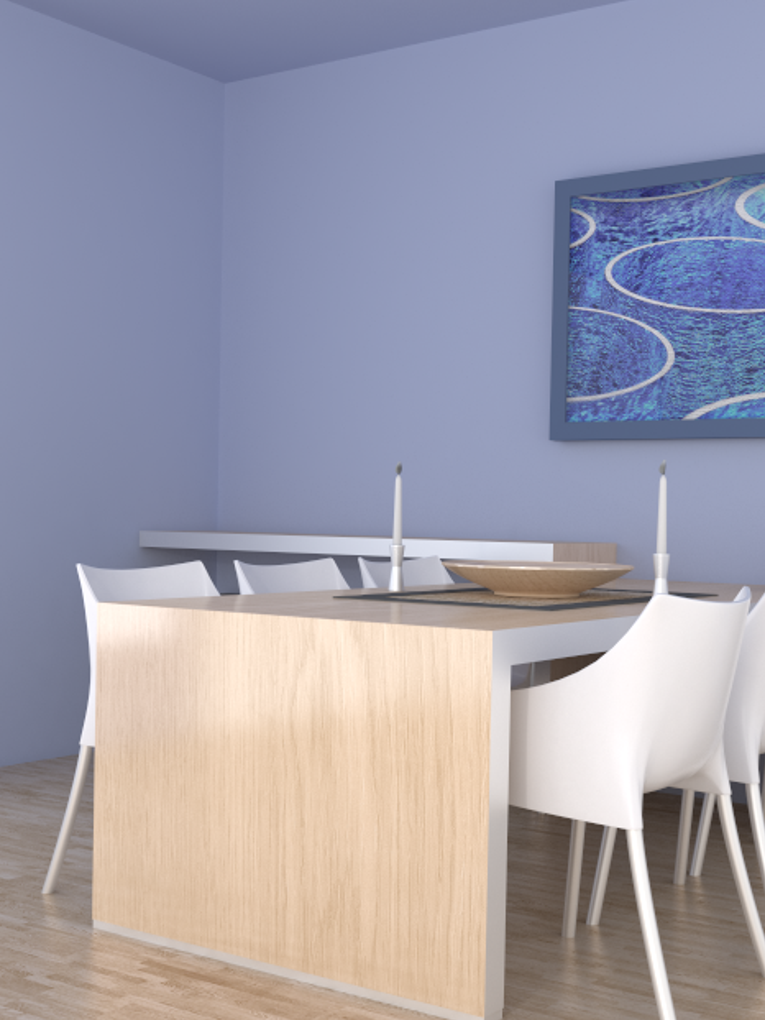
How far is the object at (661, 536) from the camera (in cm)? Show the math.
Endpoints: (661, 465), (661, 595)
Actual size ≈ 30.9 cm
Apparent size = 595 − 465 = 130 px
Focal length ≈ 1460 px
Depth = focal length × actual size ÷ apparent size = 1460 × 30.9 ÷ 130 = 347.0 cm
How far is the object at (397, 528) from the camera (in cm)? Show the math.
Endpoints: (396, 466), (395, 591)
Actual size ≈ 33.7 cm
Apparent size = √((396 − 395)² + (591 − 466)²) = 125 px
Depth = focal length × actual size ÷ apparent size = 1460 × 33.7 ÷ 125 = 393.6 cm
